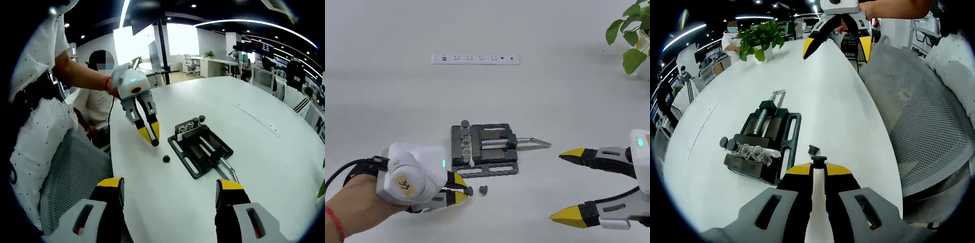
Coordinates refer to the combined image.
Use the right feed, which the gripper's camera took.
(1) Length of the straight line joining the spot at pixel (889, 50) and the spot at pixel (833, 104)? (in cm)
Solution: 26.5 cm
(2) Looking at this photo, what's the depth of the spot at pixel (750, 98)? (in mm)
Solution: 300 mm
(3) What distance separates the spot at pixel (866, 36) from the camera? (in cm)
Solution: 12.9 cm
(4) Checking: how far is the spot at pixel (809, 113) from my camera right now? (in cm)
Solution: 24.0 cm
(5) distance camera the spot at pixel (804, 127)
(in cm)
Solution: 21.3 cm
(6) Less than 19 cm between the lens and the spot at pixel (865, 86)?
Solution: no
